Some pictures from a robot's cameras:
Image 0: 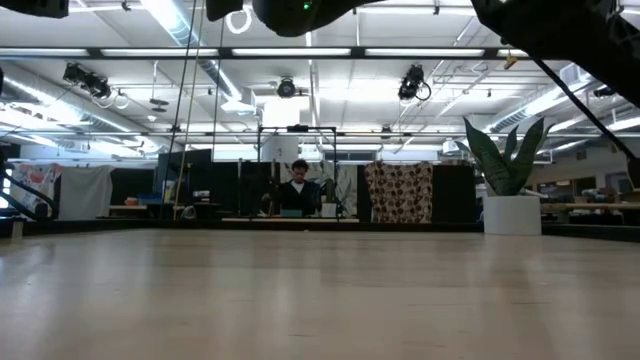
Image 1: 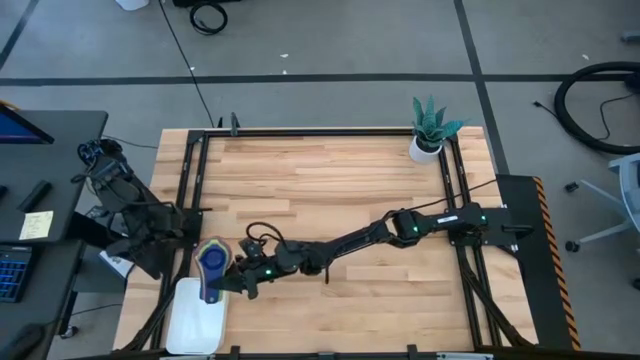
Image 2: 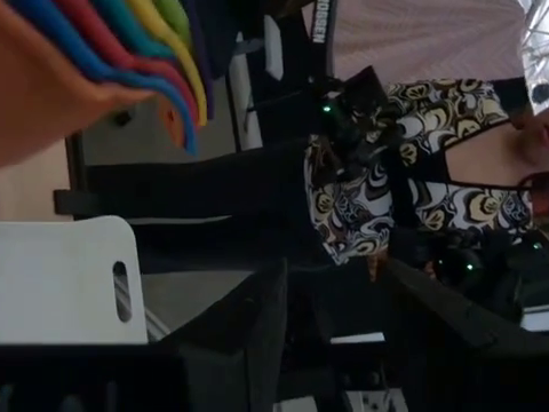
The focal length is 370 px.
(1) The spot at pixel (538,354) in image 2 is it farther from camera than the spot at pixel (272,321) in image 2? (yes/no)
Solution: no
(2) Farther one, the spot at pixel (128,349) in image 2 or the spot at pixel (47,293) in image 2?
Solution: spot at pixel (47,293) in image 2
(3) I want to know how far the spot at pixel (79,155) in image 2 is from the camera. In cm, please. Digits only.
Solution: 43
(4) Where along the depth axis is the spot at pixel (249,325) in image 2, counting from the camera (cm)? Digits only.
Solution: 6
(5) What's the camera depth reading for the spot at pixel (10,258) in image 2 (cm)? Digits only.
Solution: 28
